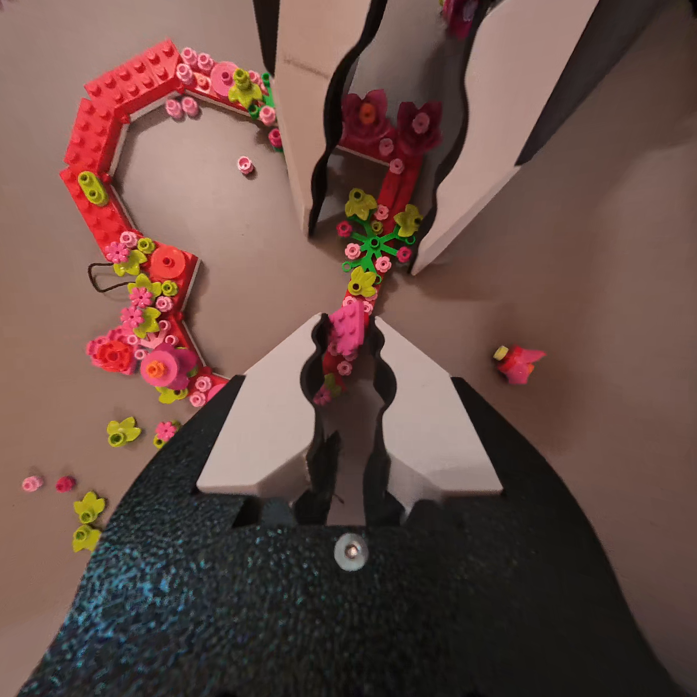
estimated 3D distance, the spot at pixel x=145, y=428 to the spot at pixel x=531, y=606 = 0.176 meters.
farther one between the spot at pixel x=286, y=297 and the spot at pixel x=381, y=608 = The spot at pixel x=286, y=297.
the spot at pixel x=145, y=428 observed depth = 0.156 meters.
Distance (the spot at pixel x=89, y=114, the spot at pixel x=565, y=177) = 0.245 meters.
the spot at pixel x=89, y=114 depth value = 0.142 meters.
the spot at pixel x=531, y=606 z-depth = 0.044 meters.
